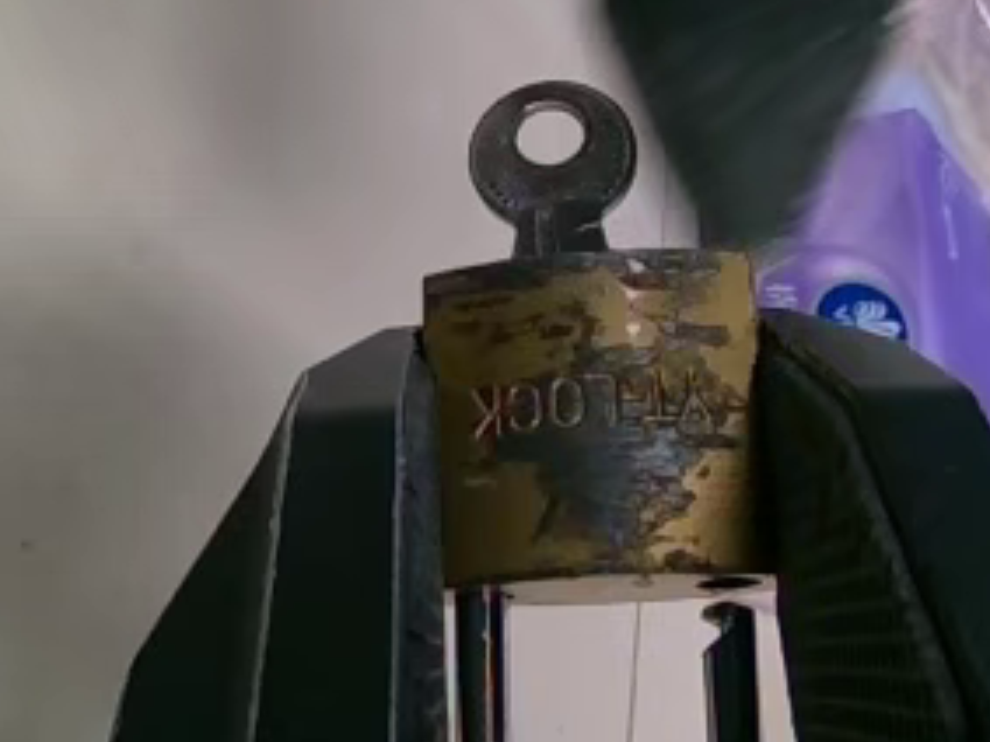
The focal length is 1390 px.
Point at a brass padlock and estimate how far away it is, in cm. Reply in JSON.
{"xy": [592, 365], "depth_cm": 9.1}
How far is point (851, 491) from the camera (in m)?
0.075
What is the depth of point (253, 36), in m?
0.211
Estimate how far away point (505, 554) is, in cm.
8.8
